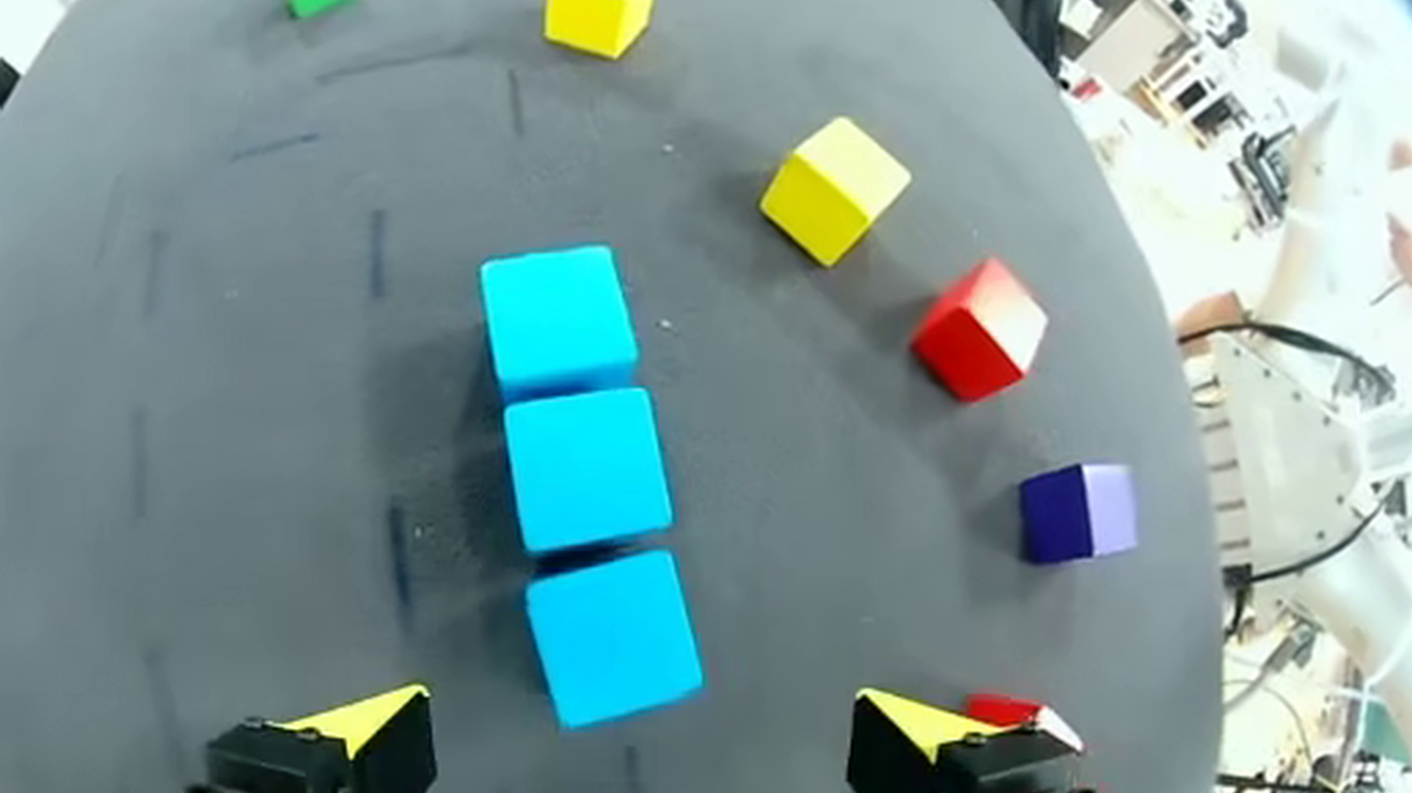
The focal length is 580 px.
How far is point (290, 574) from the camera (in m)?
0.128
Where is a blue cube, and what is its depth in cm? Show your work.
Pixel: (609, 623)
Edge pixels: (539, 659), (686, 620)
Size in pixels = √((686 − 539)² + (659 − 620)²) = 152 px
Actual size ≈ 3.0 cm
Depth = focal length × actual size / size in pixels = 580 × 3.0 / 152 = 11.4 cm
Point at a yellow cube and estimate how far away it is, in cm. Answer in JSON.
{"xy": [829, 191], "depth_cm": 14.3}
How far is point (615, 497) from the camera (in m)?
0.115
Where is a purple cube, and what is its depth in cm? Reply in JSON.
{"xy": [1083, 516], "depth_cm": 14.1}
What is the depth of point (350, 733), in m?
0.077
